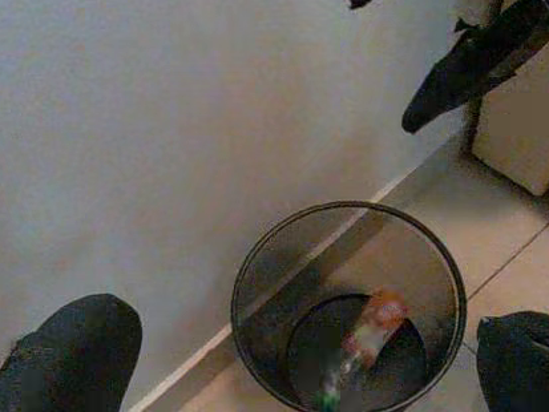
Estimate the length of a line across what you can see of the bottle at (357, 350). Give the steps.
Physical span ≈ 5.2 cm
Opposite edges: (343, 341), (374, 361)
Span in the image = √((374 − 343)² + (361 − 341)²) = 37 px
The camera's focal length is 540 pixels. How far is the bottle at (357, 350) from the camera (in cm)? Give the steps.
Depth = focal length × physical span ÷ span in the image = 540 × 5.2 ÷ 37 = 75.9 cm
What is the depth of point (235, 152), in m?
0.551
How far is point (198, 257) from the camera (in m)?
0.631
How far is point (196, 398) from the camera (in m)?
0.826
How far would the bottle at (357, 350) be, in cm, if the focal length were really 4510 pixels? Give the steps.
Depth = focal length × physical span ÷ span in the image = 4510 × 5.2 ÷ 37 = 633.8 cm
